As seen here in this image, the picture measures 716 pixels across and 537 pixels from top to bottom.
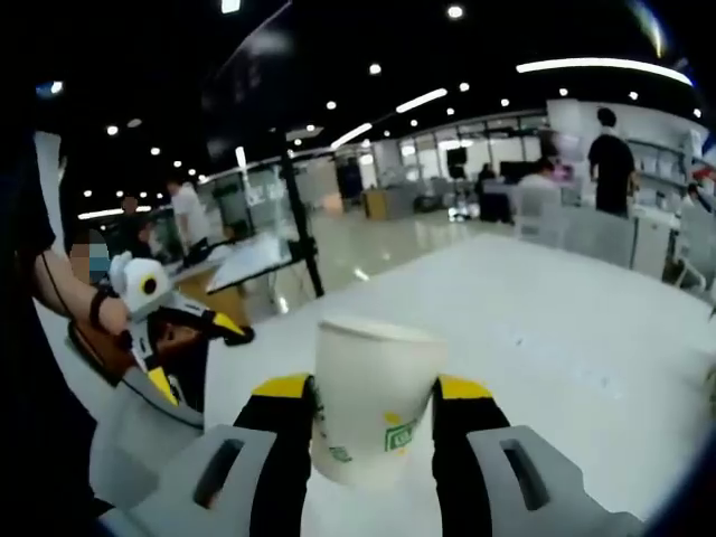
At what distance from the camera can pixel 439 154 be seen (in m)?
4.766

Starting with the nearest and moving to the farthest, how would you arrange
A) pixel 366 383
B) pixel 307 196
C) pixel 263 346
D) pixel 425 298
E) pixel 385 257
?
pixel 366 383, pixel 263 346, pixel 425 298, pixel 385 257, pixel 307 196

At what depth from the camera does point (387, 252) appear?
3424 mm

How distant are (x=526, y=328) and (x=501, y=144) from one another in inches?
205.25

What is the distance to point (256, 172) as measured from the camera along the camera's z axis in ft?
15.396

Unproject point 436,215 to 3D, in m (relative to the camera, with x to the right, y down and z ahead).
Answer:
(1.475, -1.261, 5.042)

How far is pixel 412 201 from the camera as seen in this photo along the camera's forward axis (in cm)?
493.2

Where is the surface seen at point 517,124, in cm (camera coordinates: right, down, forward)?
(311.2, -312.6, 358.6)

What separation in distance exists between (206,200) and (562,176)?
651.6cm

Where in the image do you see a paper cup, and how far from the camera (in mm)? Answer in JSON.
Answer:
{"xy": [368, 408], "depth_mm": 85}

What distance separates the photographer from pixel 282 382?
0.304 feet

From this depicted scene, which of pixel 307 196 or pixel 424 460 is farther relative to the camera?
pixel 307 196

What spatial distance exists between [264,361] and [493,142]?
18.104ft

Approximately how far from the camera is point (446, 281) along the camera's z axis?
671mm

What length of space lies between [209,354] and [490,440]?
66.0cm

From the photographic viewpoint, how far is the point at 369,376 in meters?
0.084

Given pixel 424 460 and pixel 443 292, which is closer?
pixel 424 460

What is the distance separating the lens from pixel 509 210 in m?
3.561
